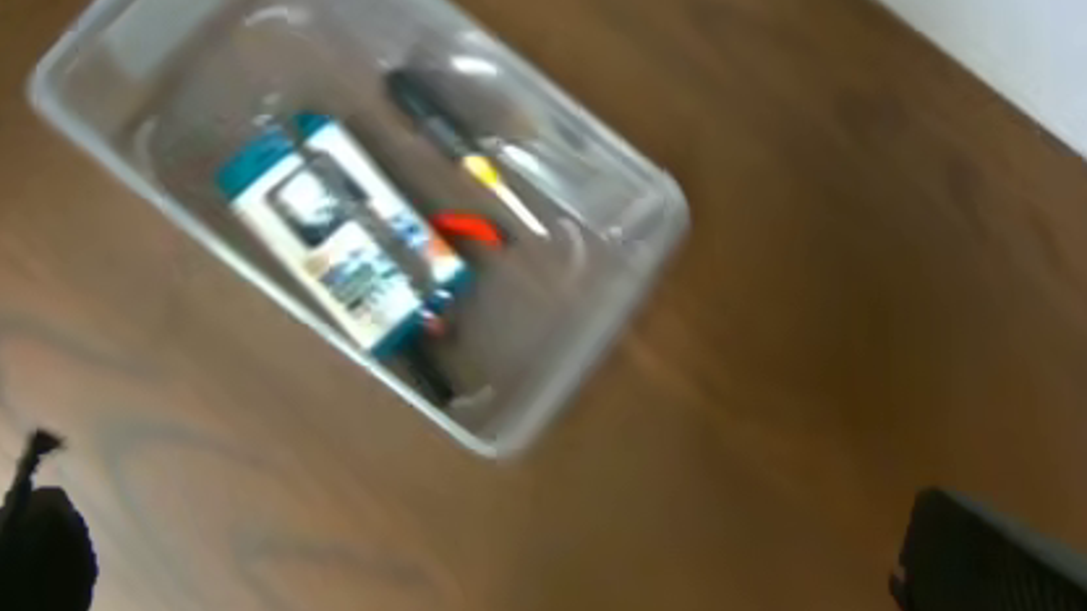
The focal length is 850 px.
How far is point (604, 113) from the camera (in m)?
0.589
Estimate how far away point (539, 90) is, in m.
0.474
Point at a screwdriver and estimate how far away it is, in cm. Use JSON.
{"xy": [411, 95], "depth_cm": 55.6}
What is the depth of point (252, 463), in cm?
49.5
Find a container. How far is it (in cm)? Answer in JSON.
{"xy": [249, 30], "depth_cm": 56.0}
